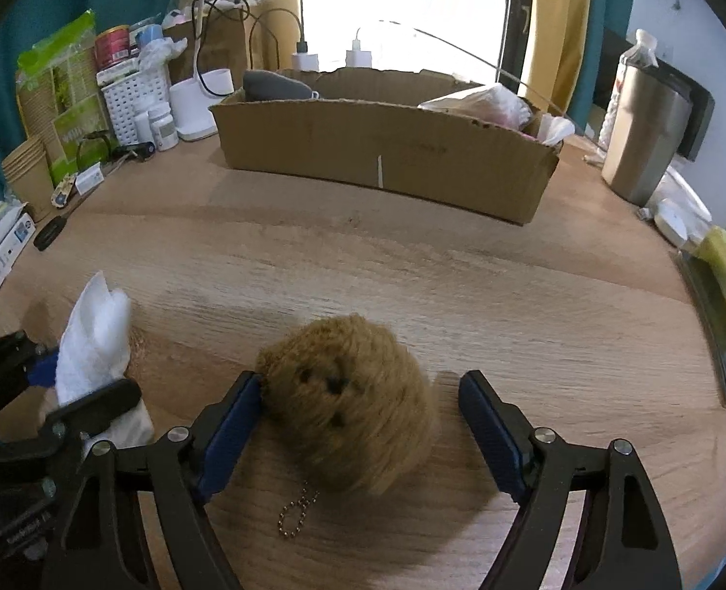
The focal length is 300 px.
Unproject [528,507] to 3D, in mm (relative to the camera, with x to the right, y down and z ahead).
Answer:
(38, 49, 48)

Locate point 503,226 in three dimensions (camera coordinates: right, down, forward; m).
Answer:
(0.097, -0.047, 0.188)

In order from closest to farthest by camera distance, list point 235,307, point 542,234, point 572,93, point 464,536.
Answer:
point 464,536 < point 235,307 < point 542,234 < point 572,93

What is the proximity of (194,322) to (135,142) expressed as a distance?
1.213 feet

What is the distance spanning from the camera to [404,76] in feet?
0.747

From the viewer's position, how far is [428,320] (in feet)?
0.470

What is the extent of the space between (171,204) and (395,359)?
230mm

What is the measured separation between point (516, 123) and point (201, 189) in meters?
0.263

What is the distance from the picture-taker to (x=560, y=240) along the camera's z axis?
18.1 centimetres

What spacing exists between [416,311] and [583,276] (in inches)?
4.79

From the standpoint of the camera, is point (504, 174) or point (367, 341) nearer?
point (367, 341)

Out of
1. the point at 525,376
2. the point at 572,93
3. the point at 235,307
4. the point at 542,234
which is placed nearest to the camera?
the point at 525,376

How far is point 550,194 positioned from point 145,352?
32.2cm

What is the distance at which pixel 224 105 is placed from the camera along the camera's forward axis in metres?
0.176

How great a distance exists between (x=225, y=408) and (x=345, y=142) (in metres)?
0.172

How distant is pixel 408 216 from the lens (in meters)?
0.192

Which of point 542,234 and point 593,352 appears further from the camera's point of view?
point 542,234

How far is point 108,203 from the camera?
0.224 meters

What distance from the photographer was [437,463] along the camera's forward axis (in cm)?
10.2

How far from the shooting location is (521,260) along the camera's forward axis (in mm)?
168

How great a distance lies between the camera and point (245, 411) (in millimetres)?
94

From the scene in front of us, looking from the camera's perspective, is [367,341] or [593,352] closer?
[367,341]

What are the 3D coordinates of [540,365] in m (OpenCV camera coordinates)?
(0.086, 0.034, 0.125)
